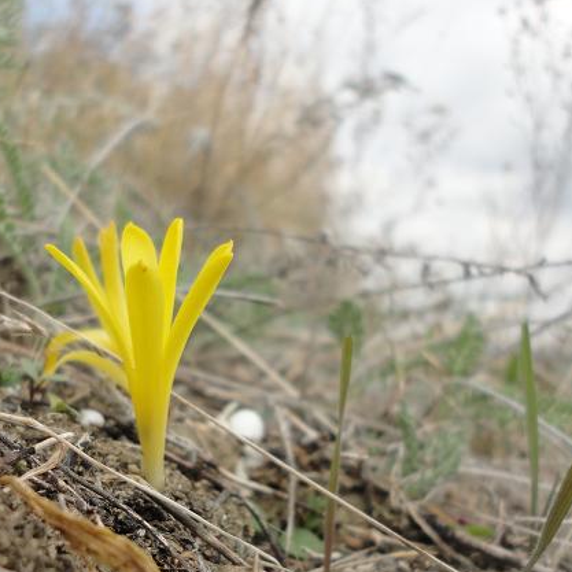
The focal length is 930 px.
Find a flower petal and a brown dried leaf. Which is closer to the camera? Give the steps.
Flower petal: pixel (147, 366), depth ≈ 19.2 cm
Brown dried leaf: pixel (115, 563), depth ≈ 15.6 cm
Depths: 15.6 < 19.2
Closer to the camera: brown dried leaf
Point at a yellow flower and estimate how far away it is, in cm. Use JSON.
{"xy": [139, 323], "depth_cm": 18.4}
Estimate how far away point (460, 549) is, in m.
0.258
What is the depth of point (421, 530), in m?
0.263
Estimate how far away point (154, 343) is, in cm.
18.8
